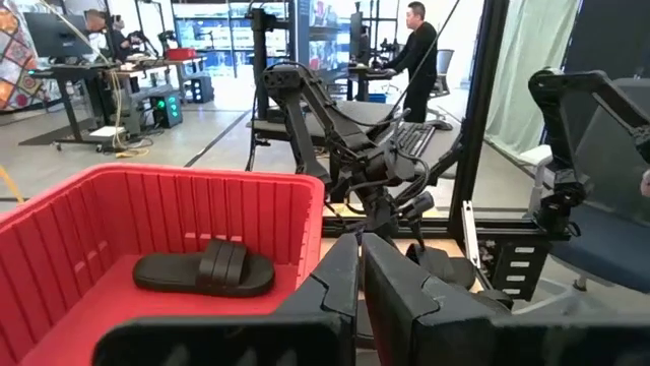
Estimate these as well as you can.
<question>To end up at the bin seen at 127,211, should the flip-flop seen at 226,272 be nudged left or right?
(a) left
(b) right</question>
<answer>a</answer>
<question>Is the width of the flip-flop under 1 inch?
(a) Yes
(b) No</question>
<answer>b</answer>
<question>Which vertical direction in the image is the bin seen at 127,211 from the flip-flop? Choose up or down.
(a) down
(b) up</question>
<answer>b</answer>
